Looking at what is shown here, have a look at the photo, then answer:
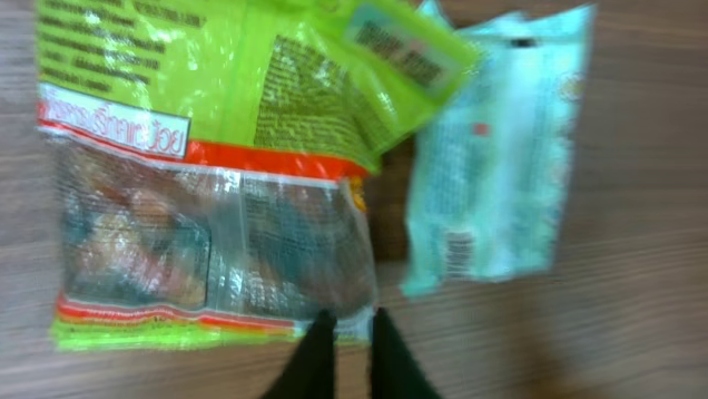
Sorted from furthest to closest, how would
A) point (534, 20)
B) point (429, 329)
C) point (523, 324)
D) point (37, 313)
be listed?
1. point (523, 324)
2. point (429, 329)
3. point (534, 20)
4. point (37, 313)

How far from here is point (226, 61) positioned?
121mm

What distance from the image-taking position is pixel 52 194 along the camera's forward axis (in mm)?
140

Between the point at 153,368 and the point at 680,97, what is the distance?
1.095ft

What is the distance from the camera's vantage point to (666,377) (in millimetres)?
303

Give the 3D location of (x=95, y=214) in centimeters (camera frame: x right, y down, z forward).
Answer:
(-9.5, 0.6, 13.2)

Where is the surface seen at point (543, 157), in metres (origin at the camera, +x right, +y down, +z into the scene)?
(0.089, -0.020, 0.169)

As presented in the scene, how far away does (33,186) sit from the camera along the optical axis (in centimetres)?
13.8

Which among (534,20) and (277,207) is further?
(534,20)

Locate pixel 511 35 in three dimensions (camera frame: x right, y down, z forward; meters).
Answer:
(0.068, -0.071, 0.155)

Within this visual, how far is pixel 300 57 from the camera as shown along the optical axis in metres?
0.125

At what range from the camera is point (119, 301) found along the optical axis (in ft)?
0.447

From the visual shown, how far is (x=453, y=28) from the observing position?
166 millimetres

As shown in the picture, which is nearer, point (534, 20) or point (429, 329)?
point (534, 20)

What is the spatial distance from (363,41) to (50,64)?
0.104m

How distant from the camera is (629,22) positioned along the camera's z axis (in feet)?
0.635

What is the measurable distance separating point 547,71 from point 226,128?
13.5 cm

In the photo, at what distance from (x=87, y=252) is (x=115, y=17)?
0.083m

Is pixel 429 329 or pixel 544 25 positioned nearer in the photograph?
pixel 544 25

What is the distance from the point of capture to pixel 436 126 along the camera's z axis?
166mm

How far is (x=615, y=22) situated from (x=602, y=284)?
16.6 cm

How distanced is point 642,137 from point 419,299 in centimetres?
17.0

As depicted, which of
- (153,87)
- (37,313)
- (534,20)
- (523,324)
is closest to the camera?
(153,87)
